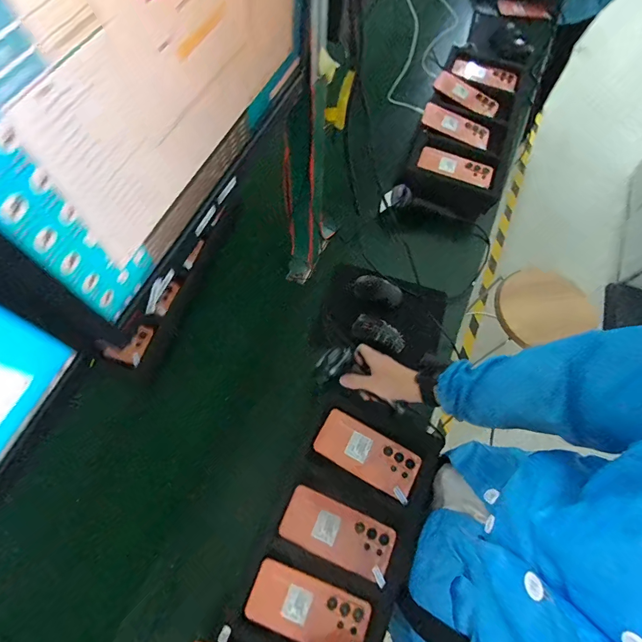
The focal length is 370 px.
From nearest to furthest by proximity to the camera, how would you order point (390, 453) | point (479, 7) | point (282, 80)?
point (282, 80) < point (390, 453) < point (479, 7)

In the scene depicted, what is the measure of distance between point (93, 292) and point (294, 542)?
0.497 metres

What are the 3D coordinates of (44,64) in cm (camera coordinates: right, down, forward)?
(-11.8, -10.9, 15.8)

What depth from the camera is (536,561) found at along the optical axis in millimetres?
313

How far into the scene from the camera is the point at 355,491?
60.5 cm

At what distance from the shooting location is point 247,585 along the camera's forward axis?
547 millimetres

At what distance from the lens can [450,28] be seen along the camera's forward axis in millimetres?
1020

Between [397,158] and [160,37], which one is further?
[397,158]

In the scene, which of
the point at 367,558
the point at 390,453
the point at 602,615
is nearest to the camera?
the point at 602,615

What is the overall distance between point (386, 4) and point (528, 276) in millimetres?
854

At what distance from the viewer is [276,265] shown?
32.77 inches

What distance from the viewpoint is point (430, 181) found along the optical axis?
873mm

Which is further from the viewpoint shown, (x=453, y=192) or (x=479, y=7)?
(x=479, y=7)

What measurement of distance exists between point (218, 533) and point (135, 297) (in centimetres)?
44.0

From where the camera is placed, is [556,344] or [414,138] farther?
[414,138]

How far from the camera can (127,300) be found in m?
0.302

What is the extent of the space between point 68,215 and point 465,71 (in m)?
1.270

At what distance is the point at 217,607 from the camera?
1.735 feet

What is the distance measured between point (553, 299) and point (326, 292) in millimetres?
811

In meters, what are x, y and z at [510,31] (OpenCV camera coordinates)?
(0.646, -0.985, 1.260)

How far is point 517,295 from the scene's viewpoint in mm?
1202

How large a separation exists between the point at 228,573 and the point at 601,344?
0.575 m

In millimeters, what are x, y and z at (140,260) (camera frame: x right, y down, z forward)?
(-143, -48, 294)
